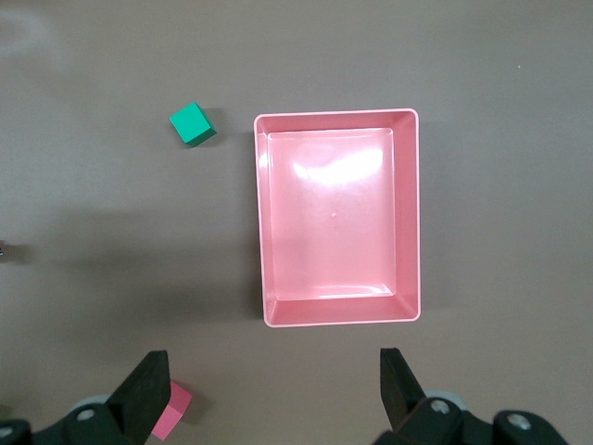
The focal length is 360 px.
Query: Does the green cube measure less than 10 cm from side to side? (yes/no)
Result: Yes
